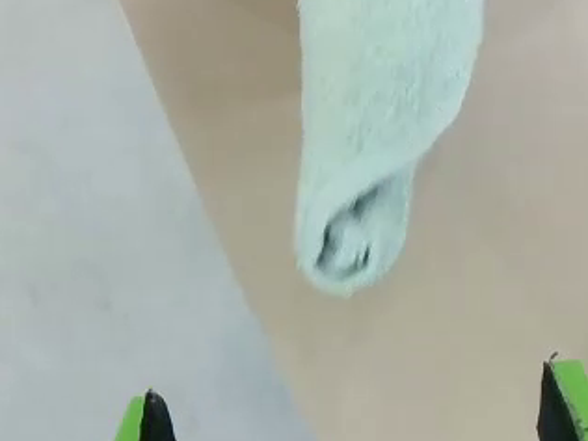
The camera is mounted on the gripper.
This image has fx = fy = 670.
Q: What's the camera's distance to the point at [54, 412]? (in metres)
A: 1.68
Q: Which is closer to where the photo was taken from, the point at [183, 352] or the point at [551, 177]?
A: point at [551, 177]
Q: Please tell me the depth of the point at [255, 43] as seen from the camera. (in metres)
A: 0.34
